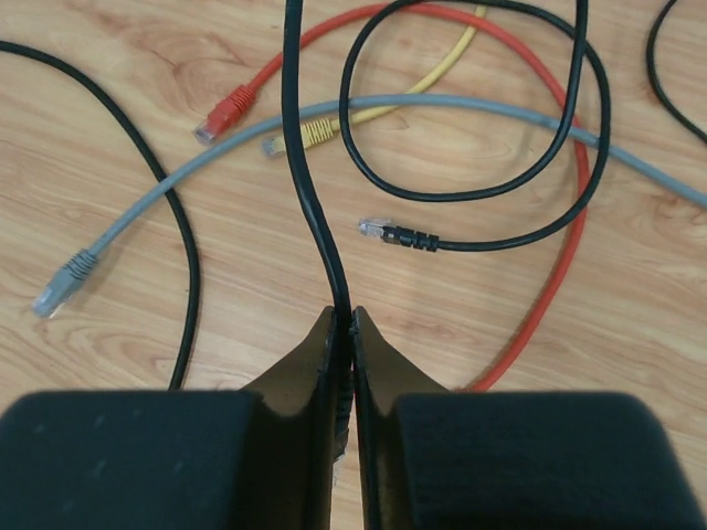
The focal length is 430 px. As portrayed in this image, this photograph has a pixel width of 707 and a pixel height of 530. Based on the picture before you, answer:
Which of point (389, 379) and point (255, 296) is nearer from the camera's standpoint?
point (389, 379)

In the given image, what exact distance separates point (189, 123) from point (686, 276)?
1.011 feet

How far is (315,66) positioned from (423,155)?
0.09m

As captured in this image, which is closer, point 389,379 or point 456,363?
point 389,379

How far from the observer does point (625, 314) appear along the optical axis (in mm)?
241

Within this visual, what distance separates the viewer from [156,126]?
0.863 ft

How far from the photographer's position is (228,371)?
0.25m

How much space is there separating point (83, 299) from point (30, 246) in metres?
0.05

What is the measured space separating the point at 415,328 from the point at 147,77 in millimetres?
227

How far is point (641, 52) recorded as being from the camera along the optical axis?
0.26 metres

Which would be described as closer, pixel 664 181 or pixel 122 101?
pixel 664 181

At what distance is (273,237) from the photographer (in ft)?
0.83

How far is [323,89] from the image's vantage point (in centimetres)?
26.2

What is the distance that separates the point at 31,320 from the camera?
253 mm

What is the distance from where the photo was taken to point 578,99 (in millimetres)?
257

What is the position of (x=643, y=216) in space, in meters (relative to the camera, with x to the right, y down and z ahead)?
(0.173, -0.027, 0.248)

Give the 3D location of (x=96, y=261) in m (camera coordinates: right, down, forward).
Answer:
(-0.146, -0.001, 0.245)

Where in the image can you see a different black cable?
(304,166)
